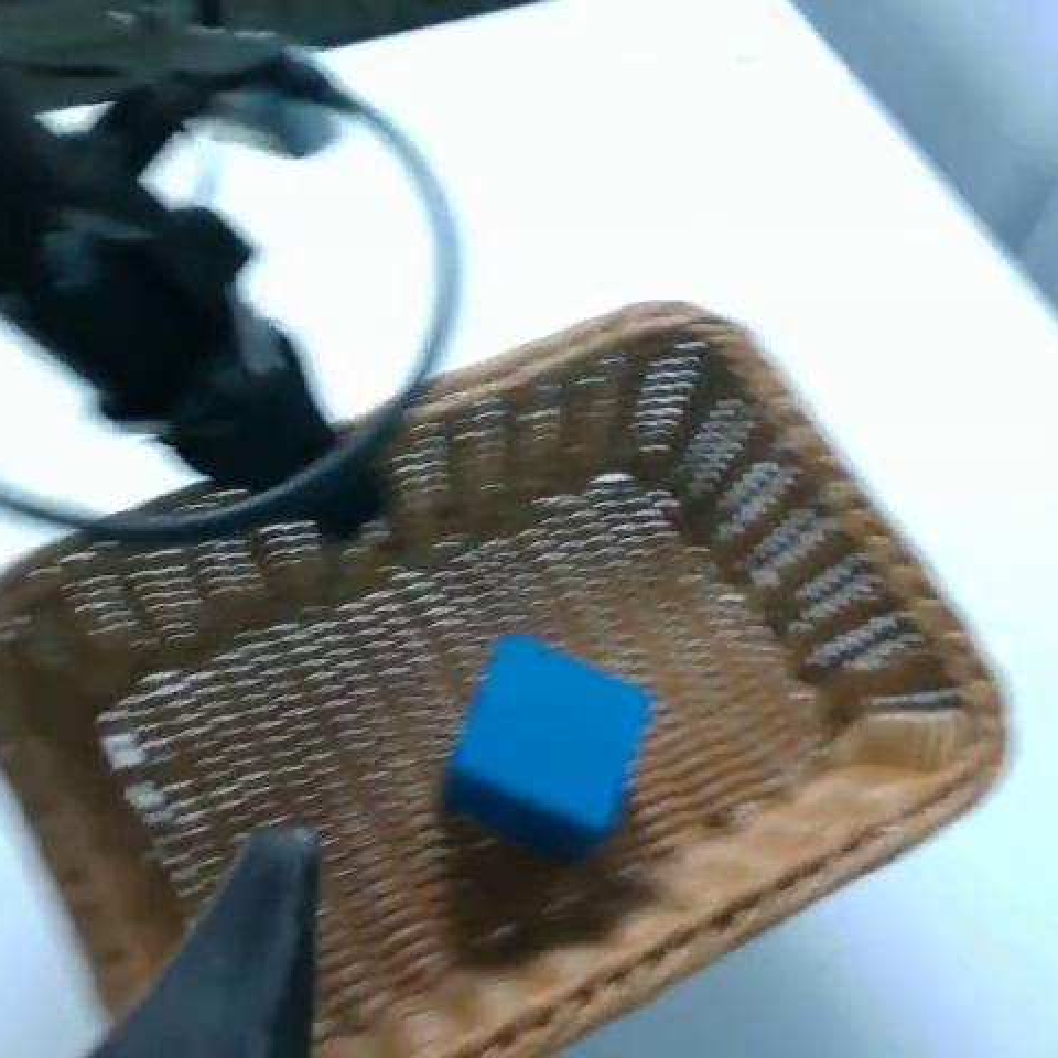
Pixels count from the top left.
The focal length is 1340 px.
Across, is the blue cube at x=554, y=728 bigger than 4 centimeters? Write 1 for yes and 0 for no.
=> 1
